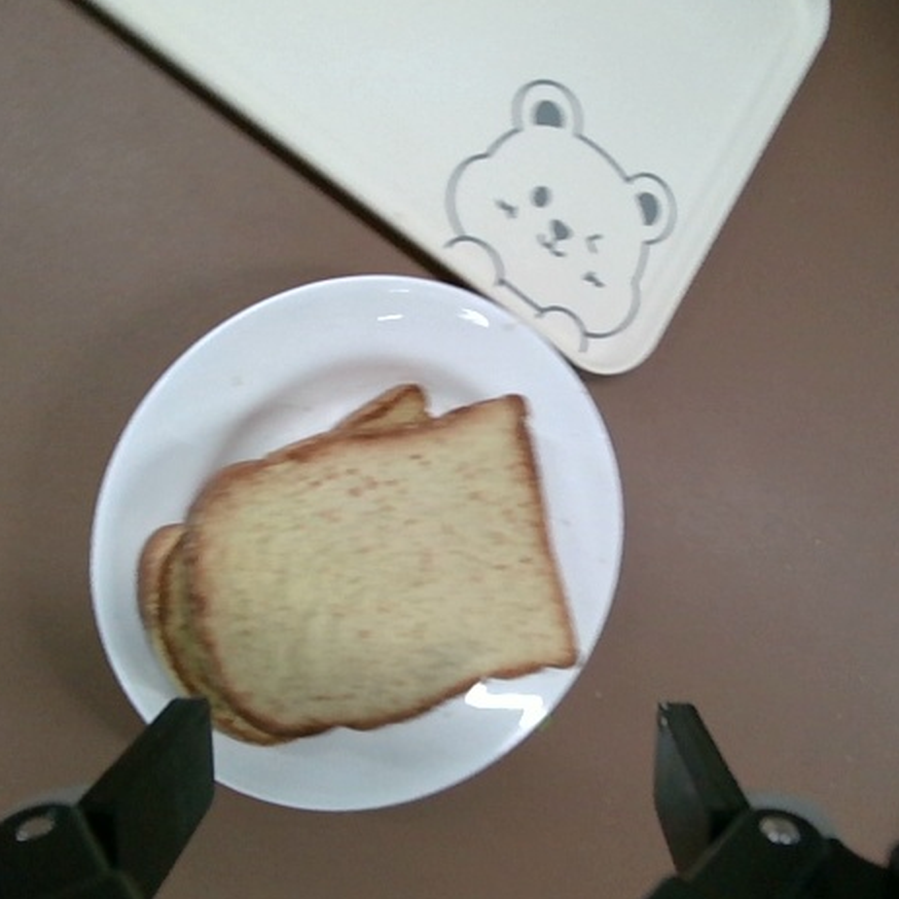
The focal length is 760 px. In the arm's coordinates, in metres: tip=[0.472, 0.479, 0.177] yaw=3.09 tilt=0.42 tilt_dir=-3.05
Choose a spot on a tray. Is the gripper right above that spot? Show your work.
Tray: pixel (450, 76)
Spot straight below the gripper: (320, 590)
Gap right in the image ~ 0.075 m
Gap up in the image ~ 0.219 m
Image right, in the arm's axes = (cos(yaw), sin(yaw)) = (cos(3.09), sin(3.09)) = (-0.999, 0.052)
Image up, in the arm's axes = (-sin(yaw), cos(yaw)) = (-0.052, -0.999)
Move = gap right * image right + gap up * image up = 0.075 * (-0.999, 0.052) + 0.219 * (-0.052, -0.999) = (-0.086, -0.215) m
New position = tip + move = (0.472, 0.479) + (-0.086, -0.215) = (0.386, 0.264) m
Length of the move = sqrt((-0.086)**2 + (-0.215)**2) = 0.232 m
Lined up (within 0.02 m)? 0.232 >= 0.02, so no
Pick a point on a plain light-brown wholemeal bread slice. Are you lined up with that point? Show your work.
Plain light-brown wholemeal bread slice: pixel (374, 571)
Spot straight below the gripper: (320, 590)
Gap right in the image ~ 0.021 m
Gap up in the image ~ 0.006 m
Image right, in the arm's axes = (cos(yaw), sin(yaw)) = (cos(3.09), sin(3.09)) = (-0.999, 0.052)
Image up, in the arm's axes = (-sin(yaw), cos(yaw)) = (-0.052, -0.999)
Move = gap right * image right + gap up * image up = 0.021 * (-0.999, 0.052) + 0.006 * (-0.052, -0.999) = (-0.021, -0.005) m
New position = tip + move = (0.472, 0.479) + (-0.021, -0.005) = (0.451, 0.474) m
Length of the move = sqrt((-0.021)**2 + (-0.005)**2) = 0.022 m
Lined up (within 0.02 m)? 0.022 >= 0.02, so no
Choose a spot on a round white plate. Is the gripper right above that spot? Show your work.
Round white plate: pixel (283, 366)
Spot straight below the gripper: (320, 590)
Gap right in the image ~ -0.005 m
Gap up in the image ~ 0.086 m
Image right, in the arm's axes = (cos(yaw), sin(yaw)) = (cos(3.09), sin(3.09)) = (-0.999, 0.052)
Image up, in the arm's axes = (-sin(yaw), cos(yaw)) = (-0.052, -0.999)
Move = gap right * image right + gap up * image up = -0.005 * (-0.999, 0.052) + 0.086 * (-0.052, -0.999) = (0.001, -0.086) m
New position = tip + move = (0.472, 0.479) + (0.001, -0.086) = (0.473, 0.393) m
Length of the move = sqrt(0.001**2 + (-0.086)**2) = 0.086 m
Lined up (within 0.02 m)? 0.086 >= 0.02, so no
